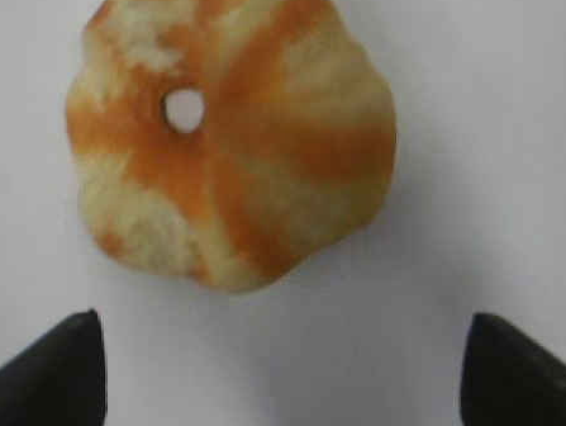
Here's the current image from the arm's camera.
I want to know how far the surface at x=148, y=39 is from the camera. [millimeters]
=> Around 170mm.
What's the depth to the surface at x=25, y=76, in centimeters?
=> That's 19.5cm.
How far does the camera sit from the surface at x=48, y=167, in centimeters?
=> 20.1cm, roughly.
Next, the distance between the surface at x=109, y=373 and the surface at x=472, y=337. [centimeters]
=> approx 14.2cm
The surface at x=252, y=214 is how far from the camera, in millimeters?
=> That's 166mm.
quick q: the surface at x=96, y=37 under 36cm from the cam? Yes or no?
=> yes
